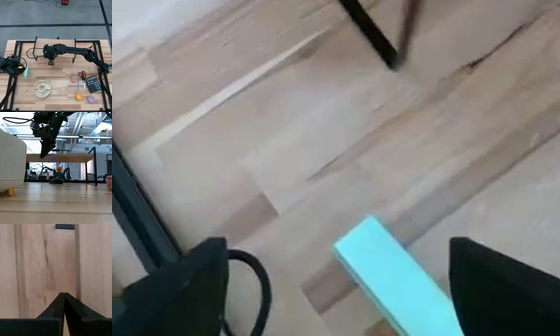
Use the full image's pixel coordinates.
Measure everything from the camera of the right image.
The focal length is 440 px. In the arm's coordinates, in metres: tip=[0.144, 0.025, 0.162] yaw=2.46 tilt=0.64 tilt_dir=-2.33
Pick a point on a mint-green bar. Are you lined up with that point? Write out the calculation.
Mint-green bar: at (414, 309)
Spot straight below the gripper: (304, 293)
Gap right in the image ≈ 0.051 m
Gap up in the image ≈ -0.010 m
Image right, in the arm's axes = (cos(yaw), sin(yaw)) = (cos(2.46), sin(2.46)) = (-0.777, 0.630)
Image up, in the arm's axes = (-sin(yaw), cos(yaw)) = (-0.630, -0.777)
Move = gap right * image right + gap up * image up = 0.051 * (-0.777, 0.630) + (-0.010) * (-0.630, -0.777) = (-0.033, 0.040) m
Goal = tip + move = (0.144, 0.025) + (-0.033, 0.040) = (0.111, 0.065) m
Length of the move = sqrt((-0.033)^2 + 0.040^2) = 0.052 m
Lined up (within 0.02 m)? 0.052 >= 0.02, so no
